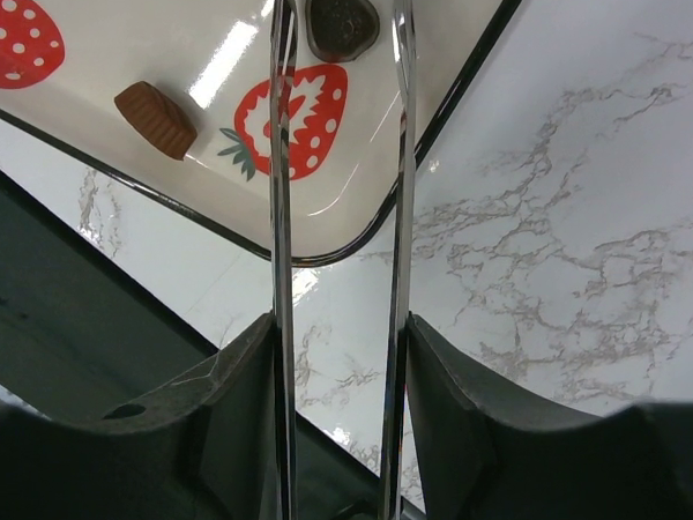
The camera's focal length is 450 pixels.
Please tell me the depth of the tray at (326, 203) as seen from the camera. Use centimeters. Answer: 22.2 cm
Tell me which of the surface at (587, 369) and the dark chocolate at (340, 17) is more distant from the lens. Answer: The surface at (587, 369)
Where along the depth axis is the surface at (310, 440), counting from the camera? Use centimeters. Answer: 28.5 cm
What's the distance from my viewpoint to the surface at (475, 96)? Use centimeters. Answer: 20.3 cm
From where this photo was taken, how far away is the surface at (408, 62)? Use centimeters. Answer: 19.3 cm
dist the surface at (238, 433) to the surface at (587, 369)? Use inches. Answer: 8.9 in
